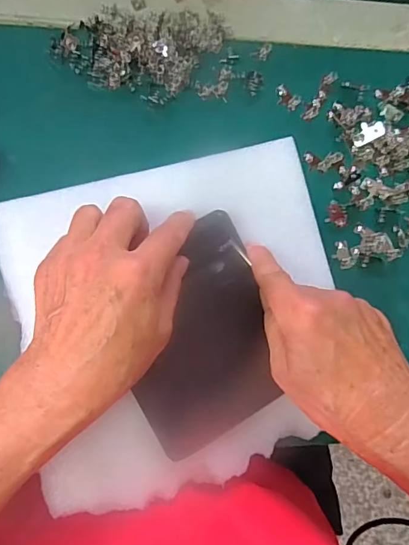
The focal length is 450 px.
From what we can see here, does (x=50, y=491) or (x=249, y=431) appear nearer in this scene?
(x=50, y=491)

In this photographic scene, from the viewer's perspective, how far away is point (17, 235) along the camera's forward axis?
0.946ft

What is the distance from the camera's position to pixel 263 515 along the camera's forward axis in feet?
0.928

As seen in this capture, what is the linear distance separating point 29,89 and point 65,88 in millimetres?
25

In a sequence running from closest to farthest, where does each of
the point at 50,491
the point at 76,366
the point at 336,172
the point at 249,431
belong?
the point at 76,366
the point at 50,491
the point at 249,431
the point at 336,172

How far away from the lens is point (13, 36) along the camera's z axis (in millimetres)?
302

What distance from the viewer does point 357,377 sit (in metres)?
0.252

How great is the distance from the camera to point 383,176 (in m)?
0.367

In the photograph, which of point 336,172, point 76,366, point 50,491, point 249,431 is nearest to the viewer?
point 76,366

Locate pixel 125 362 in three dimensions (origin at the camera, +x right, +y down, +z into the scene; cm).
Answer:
(-4.3, 4.8, 23.4)

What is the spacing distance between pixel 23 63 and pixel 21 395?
0.223m

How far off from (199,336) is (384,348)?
18.0 centimetres

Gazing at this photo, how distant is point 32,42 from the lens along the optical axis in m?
0.303

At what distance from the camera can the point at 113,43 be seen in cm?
31.2

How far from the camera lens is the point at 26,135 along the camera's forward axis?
300 millimetres

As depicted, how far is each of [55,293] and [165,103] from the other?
0.168 metres

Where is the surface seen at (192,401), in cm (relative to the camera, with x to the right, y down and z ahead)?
(-1.3, 11.6, 40.4)

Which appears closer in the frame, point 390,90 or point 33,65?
point 33,65

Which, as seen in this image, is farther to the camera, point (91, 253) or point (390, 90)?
point (390, 90)

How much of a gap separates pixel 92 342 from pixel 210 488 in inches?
6.07

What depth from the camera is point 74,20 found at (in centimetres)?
30.9

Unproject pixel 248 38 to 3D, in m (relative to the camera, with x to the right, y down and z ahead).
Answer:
(0.030, -0.173, 0.341)

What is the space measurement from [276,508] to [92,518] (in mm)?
118
